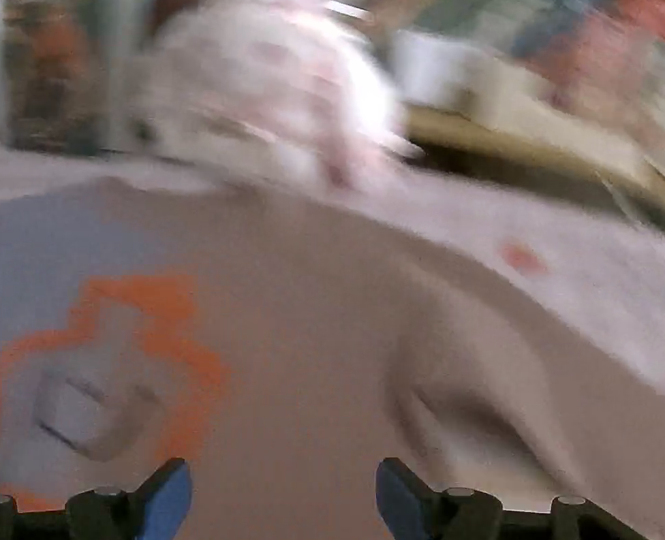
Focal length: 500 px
Question: Looking at this photo, what's the depth of the spot at x=115, y=43 in cm? Just the number.
Answer: 40.6

Question: How far back from the lens is the spot at x=333, y=197 in cm? Just the number.
Answer: 42.7

Question: The spot at x=459, y=383 and the spot at x=334, y=201: which is further from the camera?
Answer: spot at x=334, y=201

Question: What depth would a depth sensor at the camera report for the spot at x=291, y=90 in cm? Just the number.
Answer: 38.0

Question: What's the distance between the spot at x=291, y=90 and the spot at x=333, y=197 in cm? Just the number.
Answer: 9.6

Question: depth of the spot at x=20, y=52
(Unit: cm) Just the number.
Answer: 43.2

